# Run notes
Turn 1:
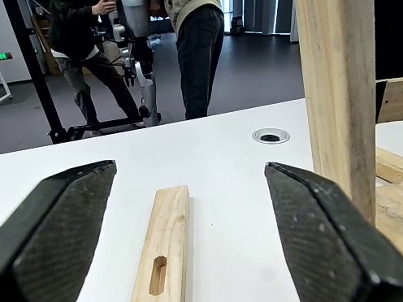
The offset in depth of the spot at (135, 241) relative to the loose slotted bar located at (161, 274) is forty-eight millimetres.
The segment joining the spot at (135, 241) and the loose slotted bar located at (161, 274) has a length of fifty-eight millimetres.
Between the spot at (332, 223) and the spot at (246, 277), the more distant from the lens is the spot at (246, 277).
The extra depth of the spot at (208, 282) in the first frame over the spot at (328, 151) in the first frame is forty-five millimetres.
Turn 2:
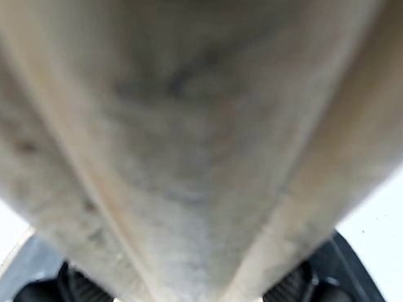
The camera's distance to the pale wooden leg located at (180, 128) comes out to forty millimetres.
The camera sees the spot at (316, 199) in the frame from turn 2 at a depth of forty-seven millimetres.
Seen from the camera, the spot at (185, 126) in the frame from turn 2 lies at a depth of thirty-nine millimetres.
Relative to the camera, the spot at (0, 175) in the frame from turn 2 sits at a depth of forty-three millimetres.
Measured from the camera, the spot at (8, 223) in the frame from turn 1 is fifty-four millimetres away.
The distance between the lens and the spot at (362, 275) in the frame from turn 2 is fifty-two millimetres.
